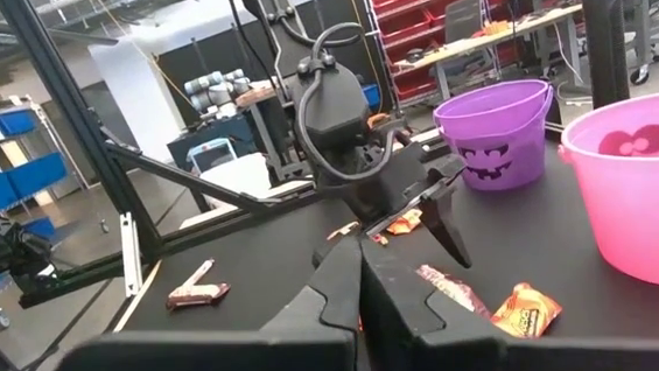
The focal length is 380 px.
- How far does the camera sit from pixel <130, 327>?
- 0.51 metres.
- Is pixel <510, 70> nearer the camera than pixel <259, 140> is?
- No.
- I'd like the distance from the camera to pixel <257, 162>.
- 2.47 metres.
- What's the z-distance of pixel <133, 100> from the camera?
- 4.66 metres.
